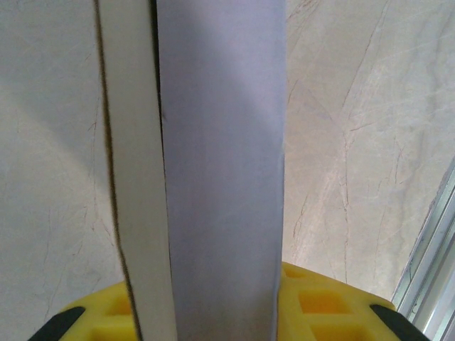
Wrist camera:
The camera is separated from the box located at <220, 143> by 5.9 cm.
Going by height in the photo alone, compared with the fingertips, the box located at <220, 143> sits higher.
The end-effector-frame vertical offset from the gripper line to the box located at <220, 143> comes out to 5.2 cm up.
